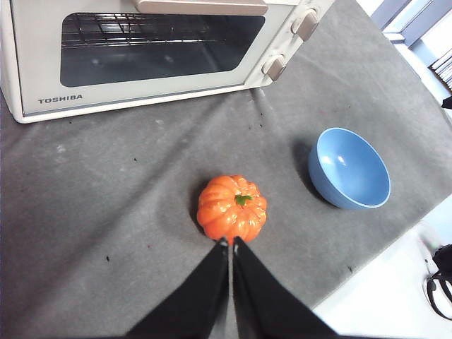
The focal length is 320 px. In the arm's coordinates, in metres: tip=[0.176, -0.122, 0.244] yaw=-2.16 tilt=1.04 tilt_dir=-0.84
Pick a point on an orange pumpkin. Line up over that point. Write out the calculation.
Orange pumpkin: at (231, 207)
Spot straight below the gripper: (140, 330)
Gap right in the picture ≈ 0.070 m
Gap up in the picture ≈ 0.117 m
Picture right, in the arm's axes = (cos(yaw), sin(yaw)) = (cos(-2.16), sin(-2.16)) = (-0.556, -0.831)
Picture up, in the arm's axes = (-sin(yaw), cos(yaw)) = (0.831, -0.556)
Move = gap right × picture right + gap up × picture up = 0.070 × (-0.556, -0.831) + 0.117 × (0.831, -0.556) = (0.058, -0.123) m
New position = tip + move = (0.176, -0.122) + (0.058, -0.123) = (0.234, -0.245) m
Distance to move = √(0.058² + (-0.123)²) = 0.136 m
Lined up to begin with (within 0.02 m)? 0.136 ≥ 0.02, so no
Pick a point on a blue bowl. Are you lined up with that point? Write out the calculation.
Blue bowl: at (349, 173)
Spot straight below the gripper: (140, 330)
Gap right in the picture ≈ 0.297 m
Gap up in the picture ≈ 0.250 m
Picture right, in the arm's axes = (cos(yaw), sin(yaw)) = (cos(-2.16), sin(-2.16)) = (-0.556, -0.831)
Picture up, in the arm's axes = (-sin(yaw), cos(yaw)) = (0.831, -0.556)
Move = gap right × picture right + gap up × picture up = 0.297 × (-0.556, -0.831) + 0.250 × (0.831, -0.556) = (0.043, -0.386) m
New position = tip + move = (0.176, -0.122) + (0.043, -0.386) = (0.219, -0.508) m
Distance to move = √(0.043² + (-0.386)²) = 0.388 m
Lined up (within 0.02 m)? 0.388 ≥ 0.02, so no
